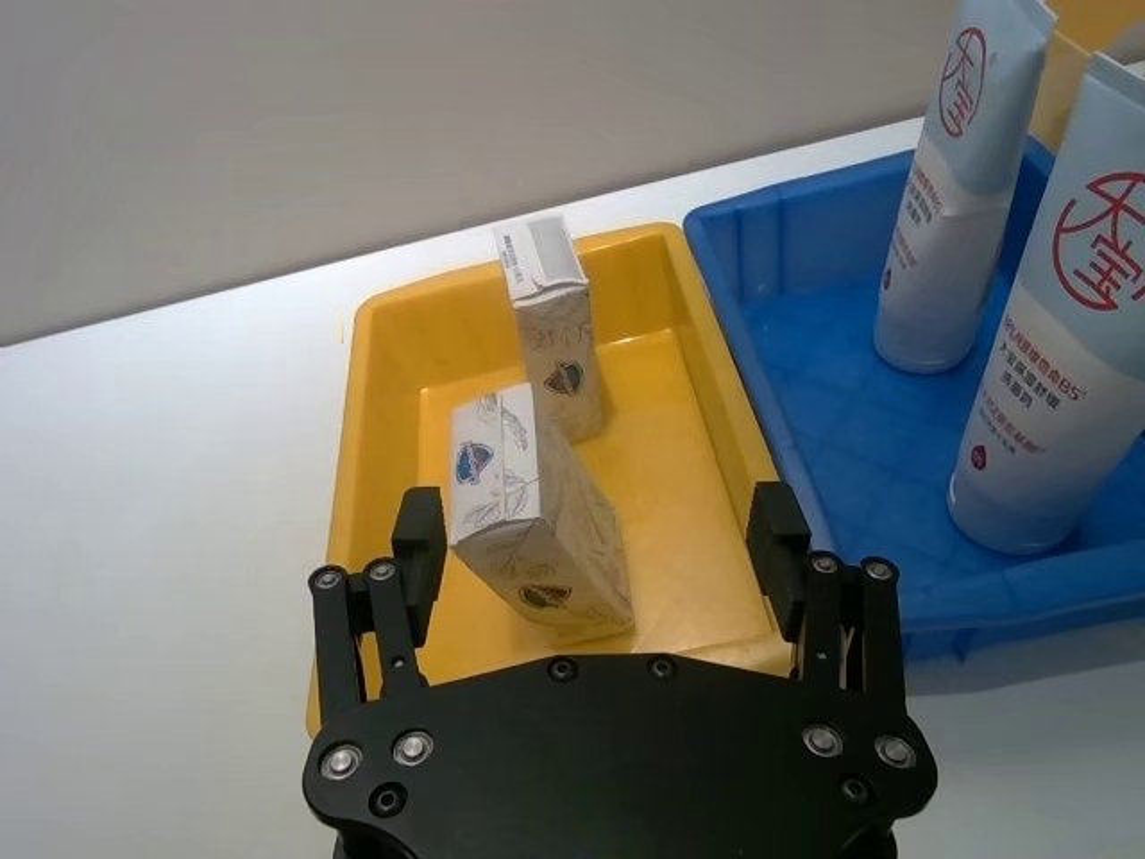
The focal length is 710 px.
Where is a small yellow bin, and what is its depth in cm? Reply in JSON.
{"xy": [677, 457], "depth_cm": 36.7}
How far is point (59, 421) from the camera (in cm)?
46.5
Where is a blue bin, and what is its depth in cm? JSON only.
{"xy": [865, 433], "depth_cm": 34.9}
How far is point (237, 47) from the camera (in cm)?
39.6
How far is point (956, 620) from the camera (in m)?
0.22
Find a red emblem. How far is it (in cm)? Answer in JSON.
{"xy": [1099, 228], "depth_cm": 20.0}
